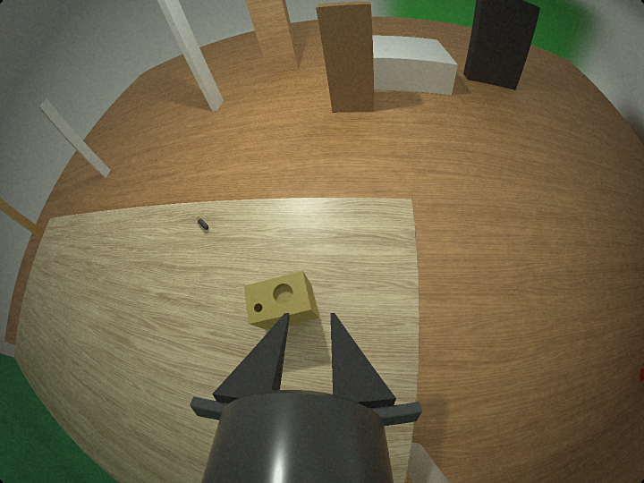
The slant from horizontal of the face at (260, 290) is 0 degrees.
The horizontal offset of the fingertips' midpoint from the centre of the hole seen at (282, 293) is 0.086 meters.
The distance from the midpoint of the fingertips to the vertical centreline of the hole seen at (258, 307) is 0.106 meters.
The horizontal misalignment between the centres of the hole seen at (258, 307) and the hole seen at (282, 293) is 0.039 meters.
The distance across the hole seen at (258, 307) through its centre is 0.013 meters.
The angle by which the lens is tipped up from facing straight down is 27 degrees.
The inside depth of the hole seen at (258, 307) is 0.025 meters.
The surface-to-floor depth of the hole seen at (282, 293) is 0.010 meters.
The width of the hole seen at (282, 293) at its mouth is 0.028 meters.
